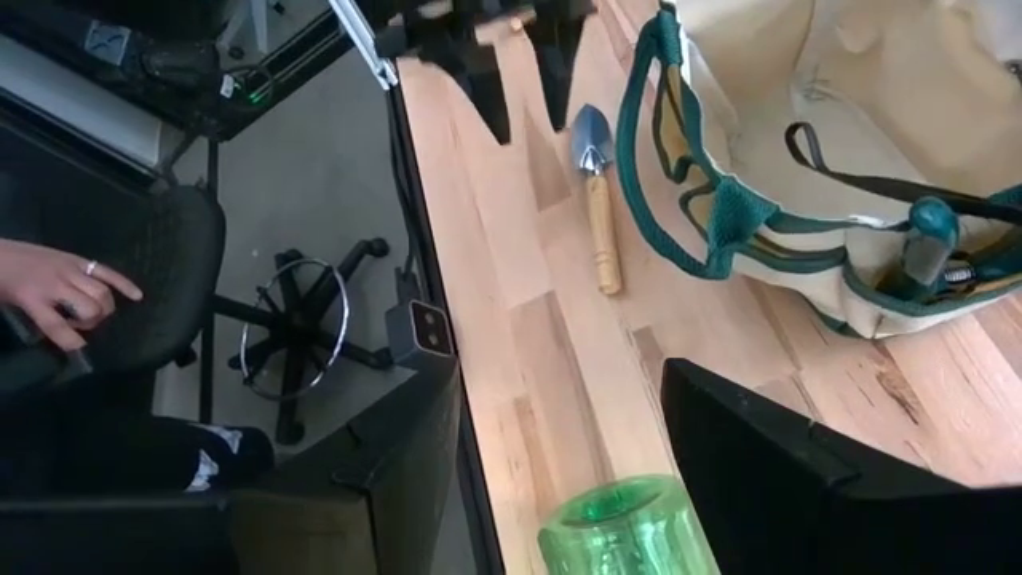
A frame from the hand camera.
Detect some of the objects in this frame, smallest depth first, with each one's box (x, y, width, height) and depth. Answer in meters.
- green handled tool: [878, 196, 82, 106], 0.154 m
- green glass bottle: [538, 476, 181, 99], 0.268 m
- beige green tool bag: [616, 0, 406, 337], 0.328 m
- black office chair: [0, 185, 225, 227], 1.267 m
- black office chair: [212, 238, 181, 208], 1.600 m

